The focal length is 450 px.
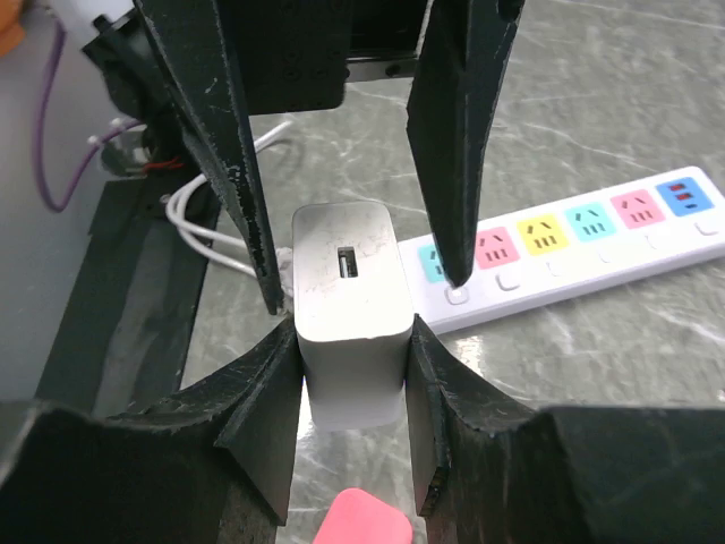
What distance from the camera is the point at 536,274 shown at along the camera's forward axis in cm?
34.6

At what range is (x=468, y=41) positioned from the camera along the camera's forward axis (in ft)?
0.378

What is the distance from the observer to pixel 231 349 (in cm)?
37.0

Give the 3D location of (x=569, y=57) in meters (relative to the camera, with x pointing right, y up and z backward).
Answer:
(0.225, 0.241, -0.500)

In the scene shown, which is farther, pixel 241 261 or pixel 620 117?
pixel 620 117

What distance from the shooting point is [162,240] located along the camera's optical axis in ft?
1.384

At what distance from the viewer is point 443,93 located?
13.0cm

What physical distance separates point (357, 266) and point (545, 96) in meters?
0.436

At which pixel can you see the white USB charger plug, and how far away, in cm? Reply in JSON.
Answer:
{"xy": [349, 300], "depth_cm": 12.0}

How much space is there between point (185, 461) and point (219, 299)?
35.7 centimetres

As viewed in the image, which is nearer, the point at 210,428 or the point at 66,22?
the point at 210,428

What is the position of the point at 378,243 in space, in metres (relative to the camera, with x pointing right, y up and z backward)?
(0.002, 0.008, -0.135)

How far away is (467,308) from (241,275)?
20.2cm

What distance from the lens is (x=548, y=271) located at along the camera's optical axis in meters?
0.346

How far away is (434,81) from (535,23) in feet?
1.634

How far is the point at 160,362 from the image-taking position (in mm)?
366

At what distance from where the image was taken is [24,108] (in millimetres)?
537

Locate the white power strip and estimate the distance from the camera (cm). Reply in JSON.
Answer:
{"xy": [566, 238], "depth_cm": 35.9}

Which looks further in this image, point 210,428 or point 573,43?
point 573,43
